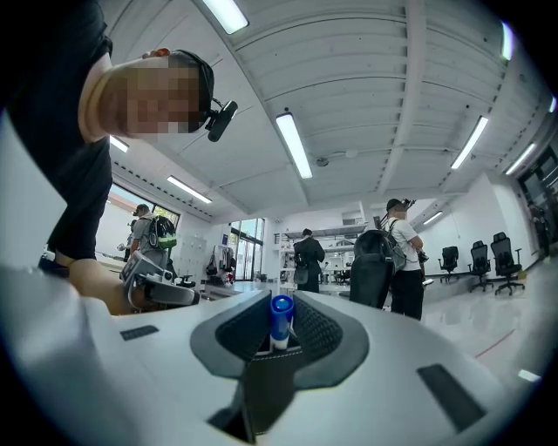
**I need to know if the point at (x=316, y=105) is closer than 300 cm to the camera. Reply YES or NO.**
YES

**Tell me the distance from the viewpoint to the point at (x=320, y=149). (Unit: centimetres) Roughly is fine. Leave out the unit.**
199

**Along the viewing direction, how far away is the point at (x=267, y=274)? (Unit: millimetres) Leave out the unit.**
5825

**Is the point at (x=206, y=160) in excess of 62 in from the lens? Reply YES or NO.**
YES

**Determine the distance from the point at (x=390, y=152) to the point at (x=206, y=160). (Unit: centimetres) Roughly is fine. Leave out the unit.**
345

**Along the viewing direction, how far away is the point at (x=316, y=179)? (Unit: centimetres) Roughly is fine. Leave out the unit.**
272

